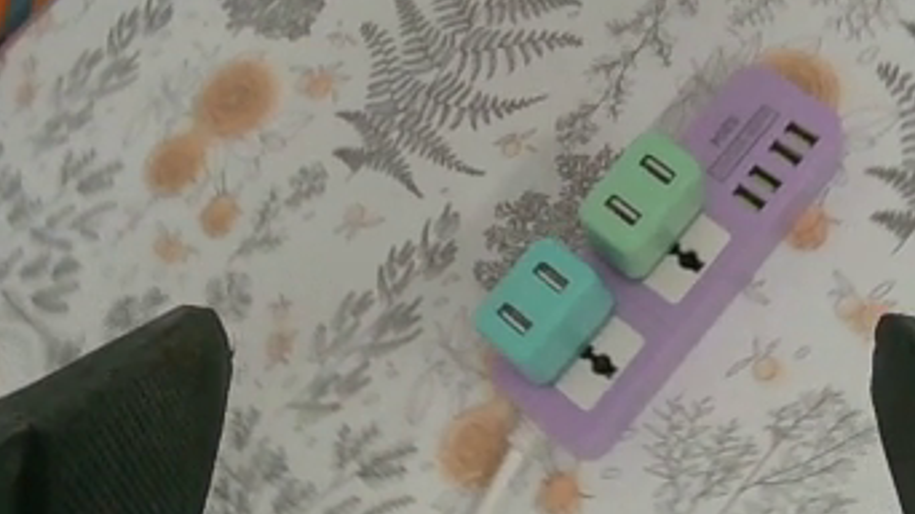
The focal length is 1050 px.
Operator: If the arm must approach the purple power strip located at 729,231 from the side without crossing over the teal plug located at 547,309 in the image, should it come from the right or left?
Robot: right
Operator: Approaching the teal plug located at 547,309 to sweep it apart from the purple power strip located at 729,231: come at it from the right or left, in camera terms?
Robot: right
Operator: Cropping in from just one edge, from which edge, bottom or top, would the teal plug located at 547,309 survive longer than the green plug located at 646,202?
Robot: top
